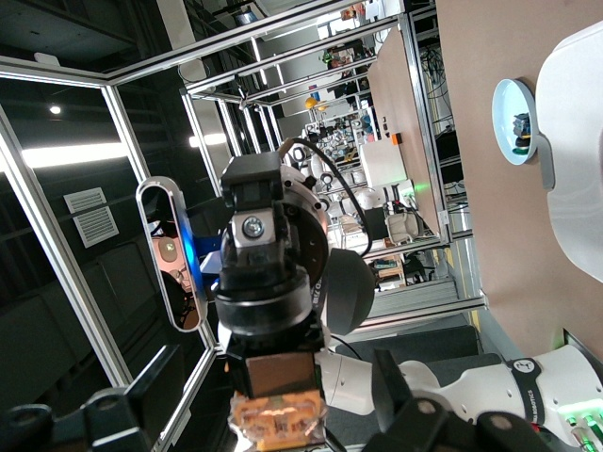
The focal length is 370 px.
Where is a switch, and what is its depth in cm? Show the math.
Pixel: (278, 420)
Edges: (234, 425), (325, 418)
Size in pixels = √((325 - 234)² + (425 - 418)²) = 91 px
Physical size ≈ 4.1 cm
Distance from the camera = focal length · physical size / size in pixels = 370 · 4.1 / 91 = 16.7 cm
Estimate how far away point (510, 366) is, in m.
0.750
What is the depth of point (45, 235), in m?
0.933
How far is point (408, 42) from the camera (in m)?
1.846
